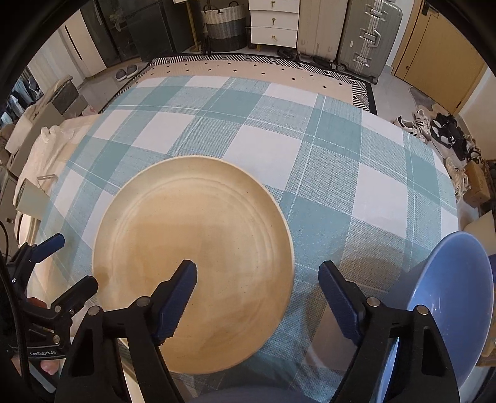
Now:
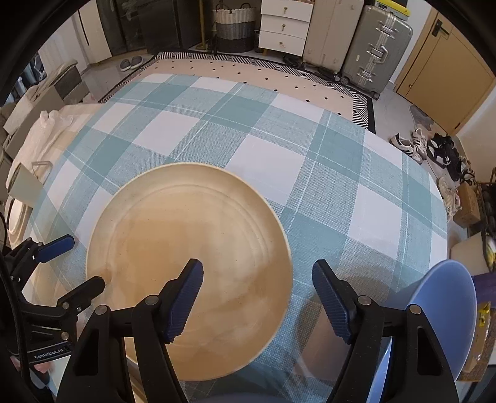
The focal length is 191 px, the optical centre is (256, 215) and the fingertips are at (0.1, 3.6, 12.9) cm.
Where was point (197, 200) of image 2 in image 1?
[195, 192]
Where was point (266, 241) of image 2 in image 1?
[266, 227]
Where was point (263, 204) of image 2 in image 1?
[262, 191]
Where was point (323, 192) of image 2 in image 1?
[322, 173]
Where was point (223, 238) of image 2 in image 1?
[223, 228]
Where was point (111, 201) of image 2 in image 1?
[113, 201]
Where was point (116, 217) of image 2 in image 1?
[118, 217]
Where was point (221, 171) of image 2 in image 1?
[218, 161]
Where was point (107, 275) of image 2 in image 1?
[113, 273]
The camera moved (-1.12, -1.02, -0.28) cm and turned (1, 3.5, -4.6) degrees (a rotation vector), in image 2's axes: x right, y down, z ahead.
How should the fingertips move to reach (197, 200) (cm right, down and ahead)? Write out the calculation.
In image 1: (195, 192)
Lens distortion: small
Corrected for the turn = (195, 192) rotated by (-1, -3.5, 4.6) degrees = (184, 190)
Disparity in x = 184 - 197 = -13 px
Pixels from centre = 184 - 256 = -72 px
Depth = (focal length * move right - pixels from centre * move ahead) / disparity = (191 * (-1.12) - (-72) * (-0.28)) / (-13) = (-213.92 - 20.16) / (-13) = -234.08 / (-13) = 18.0 cm
Right of the camera ≈ -5.9 cm
Down from the camera ≈ -1.5 cm
From the fingertips = (right, down, depth) - fingertips = (-5.9, -1.5, 18.0) - (0.1, 3.6, 12.9) = (-6.0, -5.1, 5.1) cm
Would the fingertips close on that exact spot? no
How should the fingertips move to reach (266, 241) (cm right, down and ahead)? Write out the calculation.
In image 1: (266, 227)
Lens distortion: small
Corrected for the turn = (266, 227) rotated by (-1, -3.5, 4.6) degrees = (253, 231)
Disparity in x = 253 - 266 = -13 px
Pixels from centre = 253 - 256 = -3 px
Depth = (focal length * move right - pixels from centre * move ahead) / disparity = (191 * (-1.12) - (-3) * (-0.28)) / (-13) = (-213.92 - 0.84) / (-13) = -214.76 / (-13) = 16.5 cm
Right of the camera = (x - centre x) * depth / focal length = (266 - 256) * 16.5 / 191 = 0.9 cm
Down from the camera = (y - centre y) * depth / focal length = (241 - 215) * 16.5 / 191 = 2.2 cm
From the fingertips = (right, down, depth) - fingertips = (0.9, 2.2, 16.5) - (0.1, 3.6, 12.9) = (0.8, -1.4, 3.6) cm
Would the fingertips close on that exact spot? no
